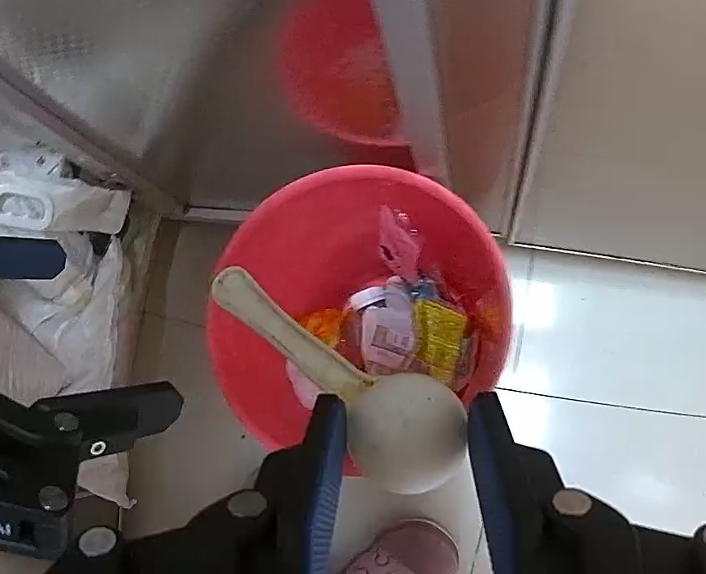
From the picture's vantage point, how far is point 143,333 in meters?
0.596

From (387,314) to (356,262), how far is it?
6.2 centimetres

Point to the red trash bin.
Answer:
(239, 328)

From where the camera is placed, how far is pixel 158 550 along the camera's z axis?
69 mm

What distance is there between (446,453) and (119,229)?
41.2cm

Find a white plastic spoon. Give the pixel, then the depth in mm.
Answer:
[404, 434], 104 mm

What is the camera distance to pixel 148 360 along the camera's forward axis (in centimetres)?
59.0

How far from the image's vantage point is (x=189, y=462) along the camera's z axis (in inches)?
22.44

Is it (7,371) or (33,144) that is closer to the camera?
(33,144)

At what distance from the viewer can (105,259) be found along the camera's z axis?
0.464 m

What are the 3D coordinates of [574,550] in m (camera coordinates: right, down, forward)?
(0.033, 0.041, 0.064)

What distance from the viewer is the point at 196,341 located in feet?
1.902

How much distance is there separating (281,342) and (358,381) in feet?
0.064

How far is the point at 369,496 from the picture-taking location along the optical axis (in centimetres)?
53.2

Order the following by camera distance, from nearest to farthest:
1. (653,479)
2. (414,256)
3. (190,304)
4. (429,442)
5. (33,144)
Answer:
(429,442) < (33,144) < (414,256) < (653,479) < (190,304)

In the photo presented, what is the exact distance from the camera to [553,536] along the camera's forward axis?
0.070m

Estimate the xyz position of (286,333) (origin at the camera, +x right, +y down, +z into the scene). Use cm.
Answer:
(-1.5, 1.1, 11.4)

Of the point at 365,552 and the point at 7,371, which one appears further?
the point at 365,552

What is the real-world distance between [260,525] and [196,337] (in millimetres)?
534
